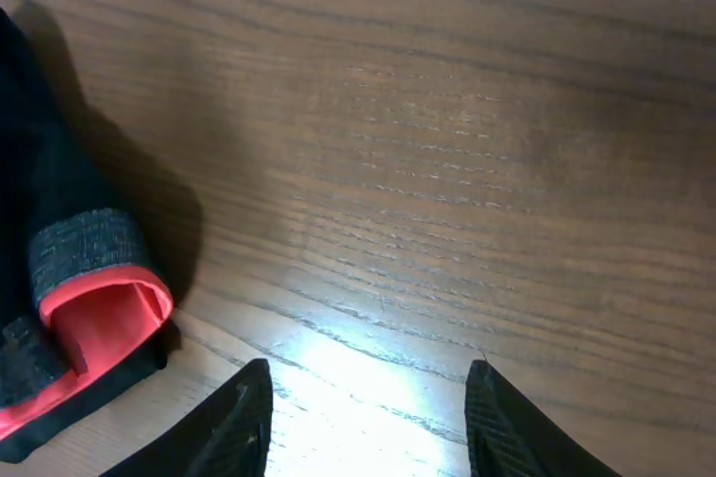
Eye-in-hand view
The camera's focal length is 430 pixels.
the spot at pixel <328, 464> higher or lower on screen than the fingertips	lower
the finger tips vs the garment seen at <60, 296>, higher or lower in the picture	lower
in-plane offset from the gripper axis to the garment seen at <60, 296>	0.15 metres left and 0.04 metres down
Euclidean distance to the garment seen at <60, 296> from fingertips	0.19 metres
